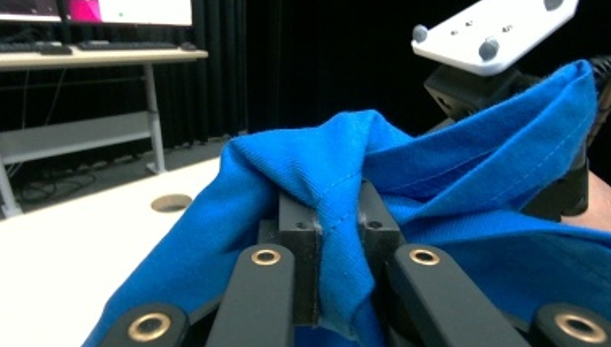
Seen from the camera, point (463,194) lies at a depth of 94 millimetres.
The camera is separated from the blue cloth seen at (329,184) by 90 millimetres.
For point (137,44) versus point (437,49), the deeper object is point (137,44).
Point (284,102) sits 1639 millimetres from the camera.
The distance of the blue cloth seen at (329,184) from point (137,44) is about 1949 millimetres.
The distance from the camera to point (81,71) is 1833 millimetres.
